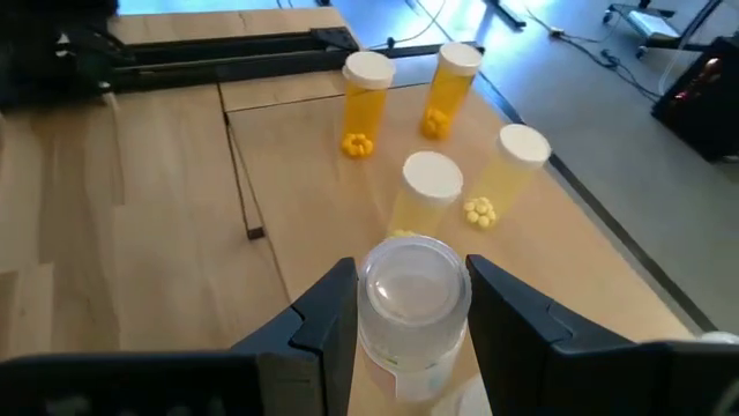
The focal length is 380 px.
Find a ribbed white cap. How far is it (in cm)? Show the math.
Position in the image: (522, 143)
Endpoints: (499, 133), (547, 157)
Span in pixels = sqrt((547 - 499)^2 + (157 - 133)^2) = 54 px
Actual span: about 2.6 cm
Distance = focal length * actual span / span in pixels = 380 * 2.6 / 54 = 18.3 cm
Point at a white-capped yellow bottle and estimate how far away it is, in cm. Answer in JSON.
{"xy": [460, 58], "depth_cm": 22.1}
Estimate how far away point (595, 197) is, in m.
1.739
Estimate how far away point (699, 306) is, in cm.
144.9
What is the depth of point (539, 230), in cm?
22.9
